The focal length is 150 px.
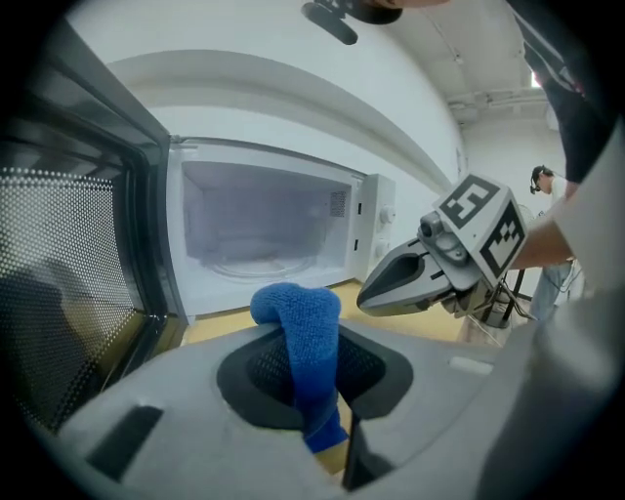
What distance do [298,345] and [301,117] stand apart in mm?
823

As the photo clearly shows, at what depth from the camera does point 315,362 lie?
7.3cm

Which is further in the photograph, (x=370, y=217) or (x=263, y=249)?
(x=263, y=249)

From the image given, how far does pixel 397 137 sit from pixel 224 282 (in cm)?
120.3

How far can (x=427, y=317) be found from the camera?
0.227 metres

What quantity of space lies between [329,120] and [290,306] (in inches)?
35.12

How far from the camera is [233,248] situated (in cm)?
38.3

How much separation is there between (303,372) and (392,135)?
3.909ft

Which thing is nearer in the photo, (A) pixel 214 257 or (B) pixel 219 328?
(B) pixel 219 328

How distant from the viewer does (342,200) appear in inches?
11.91

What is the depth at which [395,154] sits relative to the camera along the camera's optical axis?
918 mm

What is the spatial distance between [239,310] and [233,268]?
8.8 cm

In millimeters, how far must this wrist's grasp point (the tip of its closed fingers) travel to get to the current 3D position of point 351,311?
165

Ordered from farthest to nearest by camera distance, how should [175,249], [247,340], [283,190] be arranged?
1. [283,190]
2. [175,249]
3. [247,340]

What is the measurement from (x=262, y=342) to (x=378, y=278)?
153mm

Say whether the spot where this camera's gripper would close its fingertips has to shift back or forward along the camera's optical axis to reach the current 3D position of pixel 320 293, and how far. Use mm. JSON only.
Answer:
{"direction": "back", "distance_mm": 33}

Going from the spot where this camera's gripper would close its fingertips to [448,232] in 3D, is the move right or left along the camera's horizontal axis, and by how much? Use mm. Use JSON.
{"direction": "right", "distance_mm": 132}

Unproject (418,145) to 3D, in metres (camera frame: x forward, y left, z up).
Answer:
(0.811, -0.770, 0.739)

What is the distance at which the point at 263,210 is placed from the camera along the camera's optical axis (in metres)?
0.457

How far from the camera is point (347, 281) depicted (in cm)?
34.5

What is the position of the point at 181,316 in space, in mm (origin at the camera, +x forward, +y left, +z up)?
(141, 168, -89)

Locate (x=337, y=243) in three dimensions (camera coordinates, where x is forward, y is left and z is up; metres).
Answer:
(0.328, -0.056, 0.008)

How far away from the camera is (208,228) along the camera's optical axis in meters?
0.378

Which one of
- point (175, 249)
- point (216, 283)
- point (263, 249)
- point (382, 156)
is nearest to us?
point (175, 249)

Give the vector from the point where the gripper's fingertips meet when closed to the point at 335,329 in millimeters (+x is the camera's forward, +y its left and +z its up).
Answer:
(-34, -5, 7)

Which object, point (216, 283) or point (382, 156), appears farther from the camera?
point (382, 156)

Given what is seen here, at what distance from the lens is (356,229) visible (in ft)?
1.012
